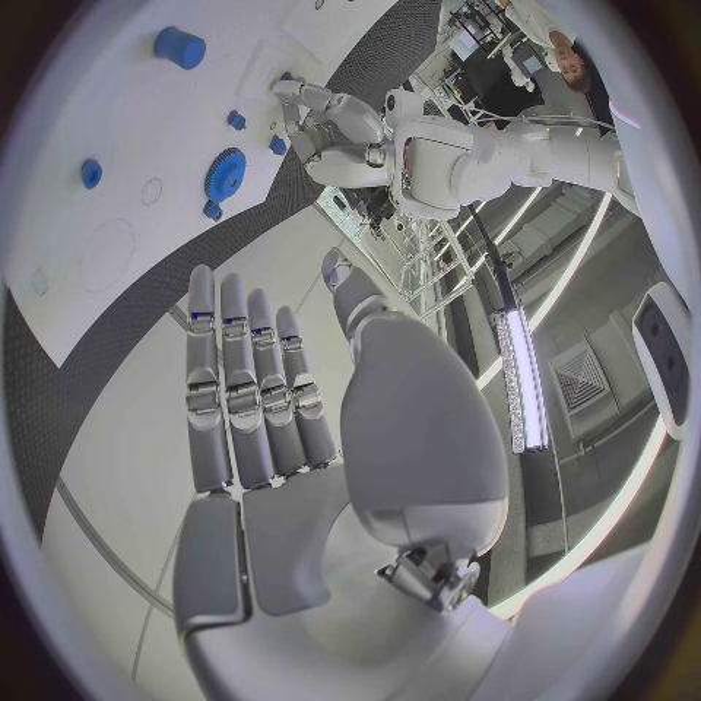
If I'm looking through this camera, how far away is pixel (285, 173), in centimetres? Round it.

34 cm

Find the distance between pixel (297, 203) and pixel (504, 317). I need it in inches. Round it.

30 in

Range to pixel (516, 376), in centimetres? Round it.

47 cm

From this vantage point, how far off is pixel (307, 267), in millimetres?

1362 mm

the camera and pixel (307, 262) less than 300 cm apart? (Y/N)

Y

